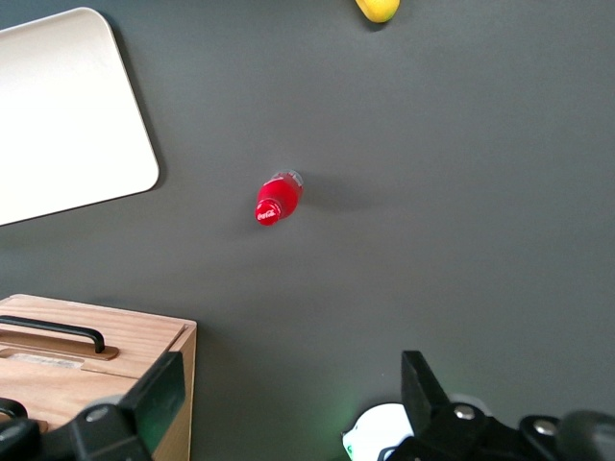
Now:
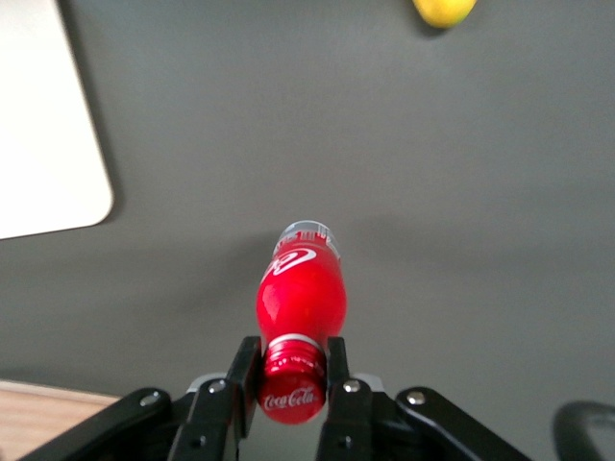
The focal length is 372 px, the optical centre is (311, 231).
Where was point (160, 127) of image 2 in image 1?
[187, 117]
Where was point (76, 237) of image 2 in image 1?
[137, 201]
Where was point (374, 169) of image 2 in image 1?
[343, 134]
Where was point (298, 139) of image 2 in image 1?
[283, 117]
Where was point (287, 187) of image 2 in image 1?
[279, 154]
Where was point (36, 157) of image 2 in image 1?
[108, 146]
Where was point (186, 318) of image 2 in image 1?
[216, 256]
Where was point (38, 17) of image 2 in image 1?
[104, 51]
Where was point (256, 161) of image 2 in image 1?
[255, 136]
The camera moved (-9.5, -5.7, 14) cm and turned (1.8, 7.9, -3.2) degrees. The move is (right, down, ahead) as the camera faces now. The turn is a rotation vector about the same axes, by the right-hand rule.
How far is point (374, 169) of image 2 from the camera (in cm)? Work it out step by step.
Match in image 1: (343, 134)
Lens distortion: small
With the camera's turn undone = (343, 134) rotated by (-1.8, -7.9, 3.2) degrees = (297, 147)
Shift in x = 297 - 374 = -77 px
Pixels from centre = 297 - 311 = -14 px
Depth = (focal length * move right - pixels from centre * move ahead) / shift = (372 * (-9.5) - (-14) * 14) / (-77) = (-3534 - (-196)) / (-77) = -3338 / (-77) = 43.4 cm
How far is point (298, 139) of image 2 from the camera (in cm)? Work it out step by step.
Match in image 1: (283, 117)
Lens distortion: small
With the camera's turn undone = (283, 117) rotated by (-1.8, -7.9, 3.2) degrees = (237, 125)
Shift in x = 237 - 298 = -61 px
Pixels from centre = 237 - 311 = -74 px
Depth = (focal length * move right - pixels from centre * move ahead) / shift = (372 * (-9.5) - (-74) * 14) / (-61) = (-3534 - (-1036)) / (-61) = -2498 / (-61) = 41.0 cm
